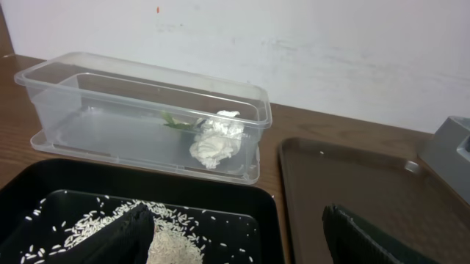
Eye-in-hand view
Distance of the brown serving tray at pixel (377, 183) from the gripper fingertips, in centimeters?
40.1 cm
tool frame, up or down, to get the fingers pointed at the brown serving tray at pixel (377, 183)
down
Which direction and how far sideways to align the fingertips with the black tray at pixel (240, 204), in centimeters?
0.5 cm right
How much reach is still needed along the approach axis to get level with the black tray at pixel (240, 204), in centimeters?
15.4 cm
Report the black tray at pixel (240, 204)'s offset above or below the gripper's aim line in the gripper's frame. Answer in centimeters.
13.8 cm down
